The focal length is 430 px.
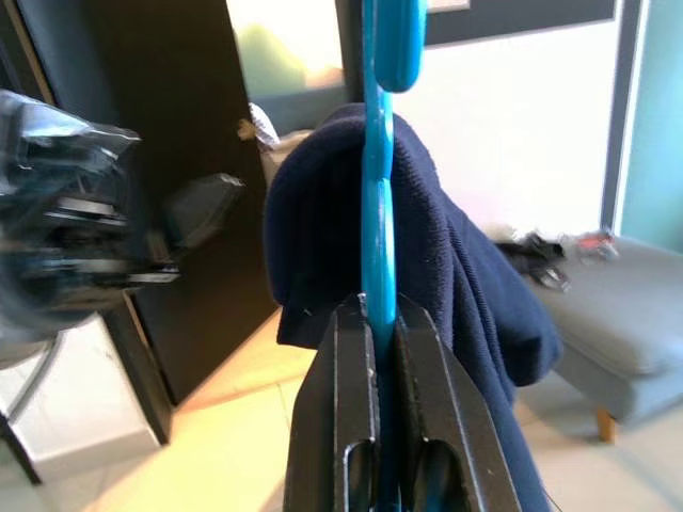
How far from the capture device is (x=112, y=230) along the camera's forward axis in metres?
0.212

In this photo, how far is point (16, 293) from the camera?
202 millimetres

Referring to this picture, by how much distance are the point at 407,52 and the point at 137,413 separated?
1.334 meters

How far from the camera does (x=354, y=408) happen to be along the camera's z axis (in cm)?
6.6

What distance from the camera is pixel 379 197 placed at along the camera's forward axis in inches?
3.62

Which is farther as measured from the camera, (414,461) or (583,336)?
(583,336)

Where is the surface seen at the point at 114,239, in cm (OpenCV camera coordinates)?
(-11.2, -0.4, 21.4)

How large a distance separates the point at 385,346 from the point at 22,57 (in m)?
1.170

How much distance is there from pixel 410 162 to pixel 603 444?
48.39 inches

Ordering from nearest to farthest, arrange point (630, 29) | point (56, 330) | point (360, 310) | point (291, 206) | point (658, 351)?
point (360, 310) → point (291, 206) → point (56, 330) → point (658, 351) → point (630, 29)

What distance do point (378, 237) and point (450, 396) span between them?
35mm

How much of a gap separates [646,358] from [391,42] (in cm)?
103.4

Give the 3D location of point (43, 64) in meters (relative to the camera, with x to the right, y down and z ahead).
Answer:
(-0.659, -0.405, 0.957)

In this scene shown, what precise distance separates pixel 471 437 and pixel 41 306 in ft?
0.712

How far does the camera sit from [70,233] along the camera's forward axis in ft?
0.662

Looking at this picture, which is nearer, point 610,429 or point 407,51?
point 407,51

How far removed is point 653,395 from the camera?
0.926 metres

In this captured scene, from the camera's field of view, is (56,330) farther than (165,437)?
No

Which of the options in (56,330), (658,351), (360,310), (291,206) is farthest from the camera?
(658,351)

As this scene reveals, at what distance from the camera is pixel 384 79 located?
8.3 cm

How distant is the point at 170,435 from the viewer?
4.161 ft

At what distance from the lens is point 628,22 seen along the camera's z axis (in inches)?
46.39

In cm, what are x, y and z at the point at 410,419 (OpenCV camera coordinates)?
(1.1, 2.7, 6.8)
